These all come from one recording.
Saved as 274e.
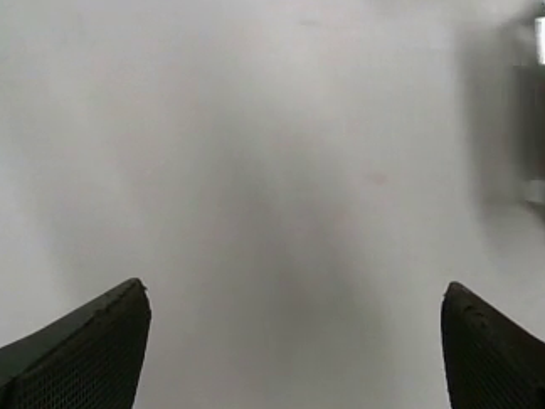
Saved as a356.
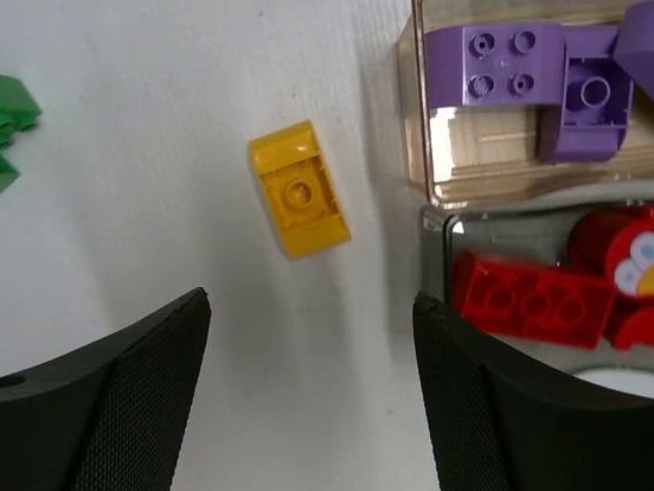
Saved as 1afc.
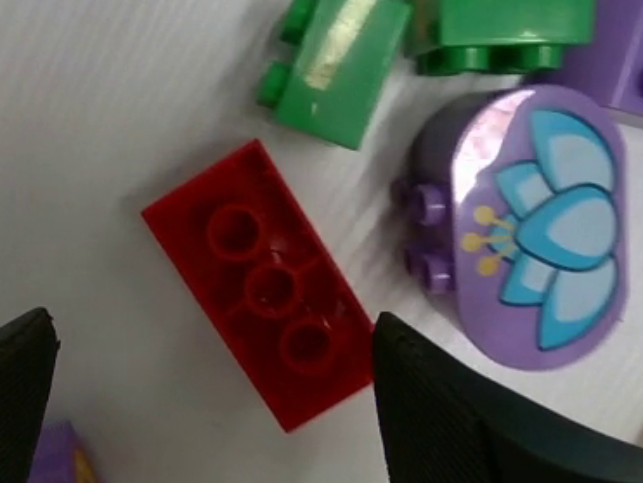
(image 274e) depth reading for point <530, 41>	24.2 cm.
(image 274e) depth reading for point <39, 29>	27.2 cm.
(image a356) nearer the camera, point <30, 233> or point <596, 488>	Point <596, 488>.
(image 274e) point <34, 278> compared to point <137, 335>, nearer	Point <137, 335>.
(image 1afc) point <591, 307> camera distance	15.7 cm.
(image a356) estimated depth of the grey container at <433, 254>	24.4 cm.
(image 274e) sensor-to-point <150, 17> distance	26.4 cm.
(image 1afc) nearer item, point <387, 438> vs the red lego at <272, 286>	Point <387, 438>.
